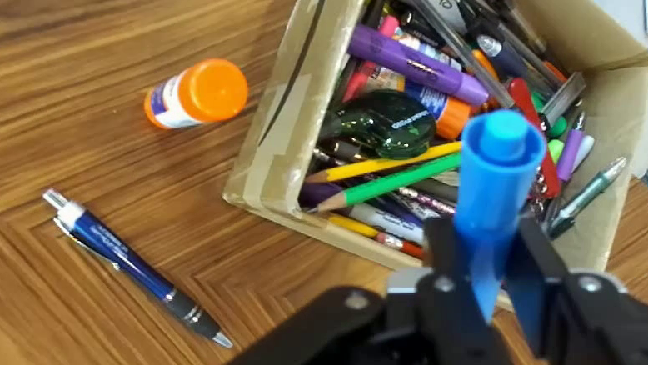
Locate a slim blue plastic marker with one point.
(497,177)
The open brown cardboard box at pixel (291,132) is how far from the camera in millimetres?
319
